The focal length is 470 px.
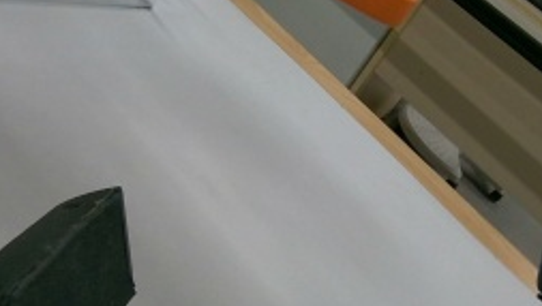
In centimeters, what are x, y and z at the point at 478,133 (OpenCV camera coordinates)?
(64.2, -5.9, 140.6)

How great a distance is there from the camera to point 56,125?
264 mm

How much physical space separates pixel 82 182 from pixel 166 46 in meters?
0.17

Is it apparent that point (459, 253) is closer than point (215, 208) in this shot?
No

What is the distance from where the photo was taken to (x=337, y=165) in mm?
379

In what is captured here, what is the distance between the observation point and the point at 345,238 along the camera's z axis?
0.32 m

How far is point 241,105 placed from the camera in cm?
37.6

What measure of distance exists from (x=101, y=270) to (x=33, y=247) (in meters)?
0.02

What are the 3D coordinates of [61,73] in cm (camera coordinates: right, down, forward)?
(-13.0, -4.9, 29.8)

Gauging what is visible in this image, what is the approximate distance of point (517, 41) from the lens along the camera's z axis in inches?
38.80

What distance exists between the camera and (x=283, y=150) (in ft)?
1.18

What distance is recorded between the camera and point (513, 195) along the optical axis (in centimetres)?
137.9

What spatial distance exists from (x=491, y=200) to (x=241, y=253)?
209.5 cm

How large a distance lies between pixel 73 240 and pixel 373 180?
33.6 centimetres

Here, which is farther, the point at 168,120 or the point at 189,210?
the point at 168,120

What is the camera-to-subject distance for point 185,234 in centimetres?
25.1

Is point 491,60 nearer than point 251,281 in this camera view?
No

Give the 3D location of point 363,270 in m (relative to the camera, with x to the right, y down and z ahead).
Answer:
(0.061, 0.078, 0.300)

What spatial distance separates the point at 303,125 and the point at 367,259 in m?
0.14

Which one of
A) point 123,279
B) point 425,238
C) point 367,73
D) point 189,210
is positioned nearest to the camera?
point 123,279

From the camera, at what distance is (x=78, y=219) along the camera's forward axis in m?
0.08

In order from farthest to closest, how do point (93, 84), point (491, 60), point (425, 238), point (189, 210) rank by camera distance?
point (491, 60) > point (425, 238) > point (93, 84) > point (189, 210)

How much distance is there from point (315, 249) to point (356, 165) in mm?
122
